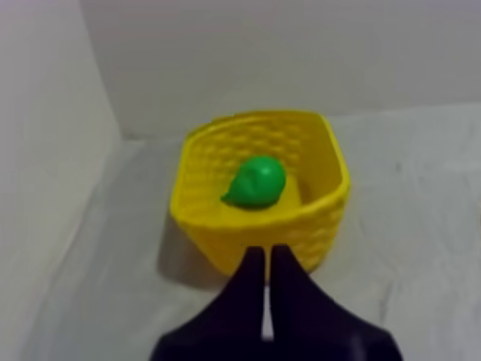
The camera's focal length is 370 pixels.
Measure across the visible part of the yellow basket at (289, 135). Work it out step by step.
Actual size ≈ 18.7 cm
Edges: (171, 195), (348, 189)
Apparent size = √((348 - 171)² + (195 - 189)²) = 177 px
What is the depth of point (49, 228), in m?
0.482
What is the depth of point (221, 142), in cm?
53.5
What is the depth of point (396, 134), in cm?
63.5
